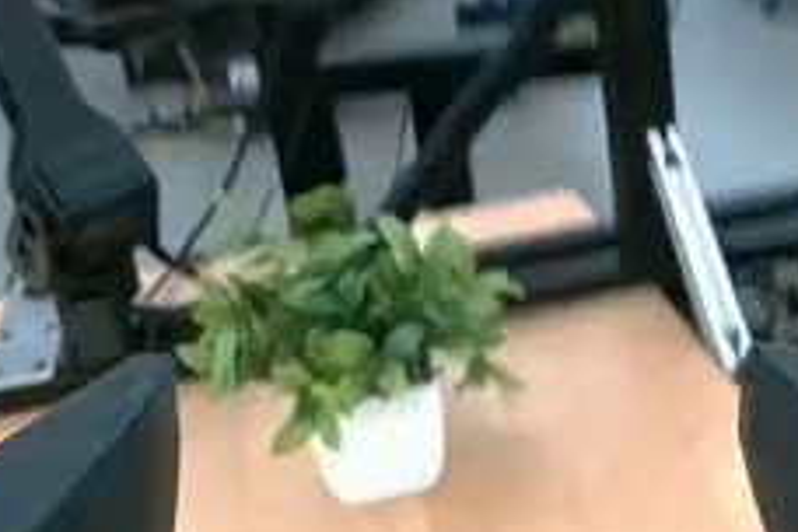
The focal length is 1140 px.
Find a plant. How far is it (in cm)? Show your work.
Pixel: (358, 302)
Opposite edges: (291, 405), (461, 234)
Size in pixels = sqrt((461 - 291)^2 + (405 - 234)^2) = 241 px
Actual size ≈ 11.9 cm
Depth = focal length * actual size / size in pixels = 1140 * 11.9 / 241 = 56.3 cm
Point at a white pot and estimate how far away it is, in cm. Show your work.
Pixel: (383, 467)
Opposite edges: (321, 468), (442, 433)
Size in pixels = sqrt((442 - 321)^2 + (468 - 433)^2) = 126 px
Actual size ≈ 6.4 cm
Depth = focal length * actual size / size in pixels = 1140 * 6.4 / 126 = 57.9 cm
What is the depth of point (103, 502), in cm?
8.2
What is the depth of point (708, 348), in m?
0.671
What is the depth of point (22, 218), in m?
0.711
